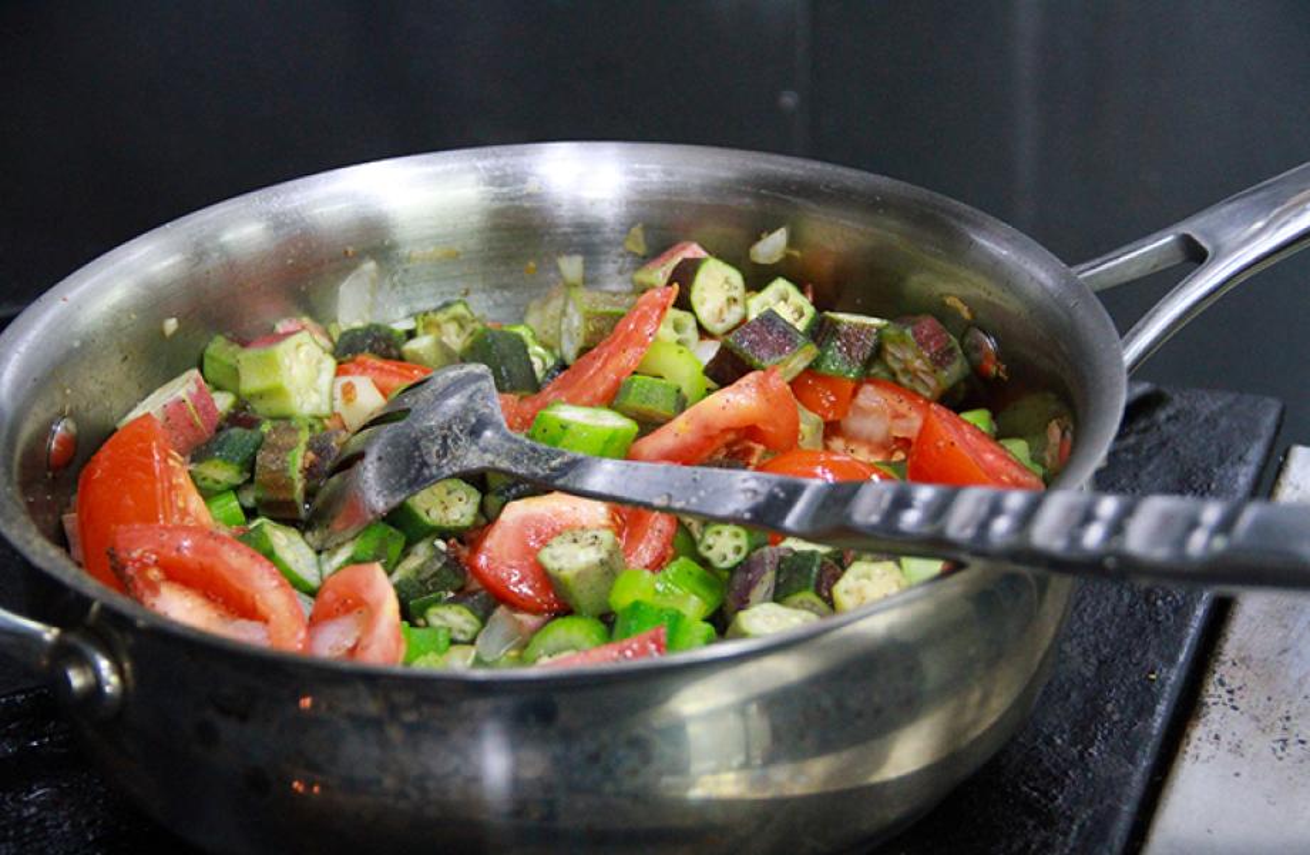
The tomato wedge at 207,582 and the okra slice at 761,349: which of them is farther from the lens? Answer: The okra slice
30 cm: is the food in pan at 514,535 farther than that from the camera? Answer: Yes
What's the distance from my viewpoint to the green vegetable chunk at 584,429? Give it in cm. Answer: Approximately 53.2 cm
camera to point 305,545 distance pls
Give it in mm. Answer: Approximately 519 mm
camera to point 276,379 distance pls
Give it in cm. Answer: Approximately 55.6 cm
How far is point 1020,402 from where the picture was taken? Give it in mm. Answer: Approximately 535 mm
